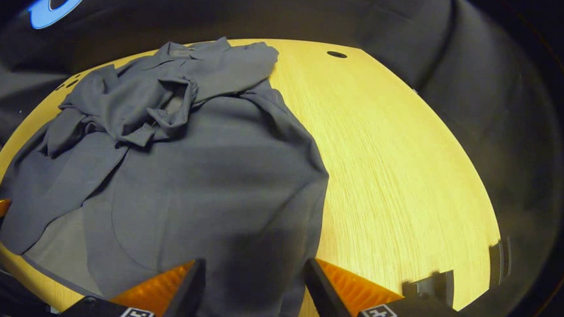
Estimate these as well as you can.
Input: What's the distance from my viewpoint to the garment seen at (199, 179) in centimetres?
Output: roughly 18.1 cm
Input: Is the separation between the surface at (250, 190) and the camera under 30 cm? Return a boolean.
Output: true
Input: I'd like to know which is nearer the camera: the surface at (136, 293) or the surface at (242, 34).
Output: the surface at (136, 293)
